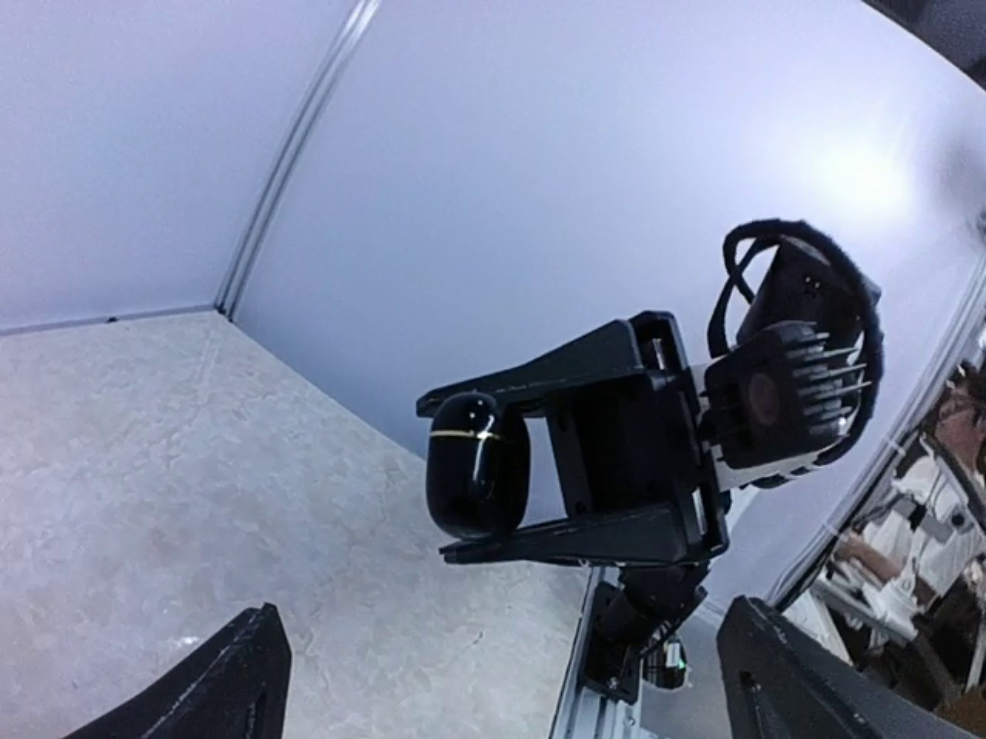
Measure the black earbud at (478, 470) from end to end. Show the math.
True size ≈ 4.0 cm
Opposite edges: (478, 393), (478, 539)
Size in pixels = 539 - 393 = 146 px
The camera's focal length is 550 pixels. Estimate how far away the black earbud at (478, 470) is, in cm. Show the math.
Distance = focal length * true size / size in pixels = 550 * 4.0 / 146 = 15.1 cm
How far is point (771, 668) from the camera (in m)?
0.077
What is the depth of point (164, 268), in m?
0.700
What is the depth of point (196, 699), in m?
0.064
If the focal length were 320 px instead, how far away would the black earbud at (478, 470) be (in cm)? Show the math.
Distance = focal length * true size / size in pixels = 320 * 4.0 / 146 = 8.8 cm
